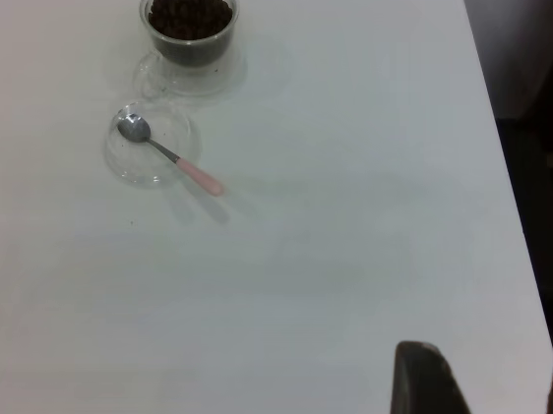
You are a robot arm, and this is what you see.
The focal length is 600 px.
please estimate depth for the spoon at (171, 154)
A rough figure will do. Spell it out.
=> twenty-one inches
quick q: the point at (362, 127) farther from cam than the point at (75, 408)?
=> yes
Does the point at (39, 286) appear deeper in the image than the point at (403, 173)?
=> no
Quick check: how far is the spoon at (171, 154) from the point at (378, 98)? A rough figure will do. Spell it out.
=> eight inches
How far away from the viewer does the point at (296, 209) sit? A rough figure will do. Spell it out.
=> twenty-one inches
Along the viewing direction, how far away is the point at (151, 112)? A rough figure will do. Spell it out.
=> twenty-two inches
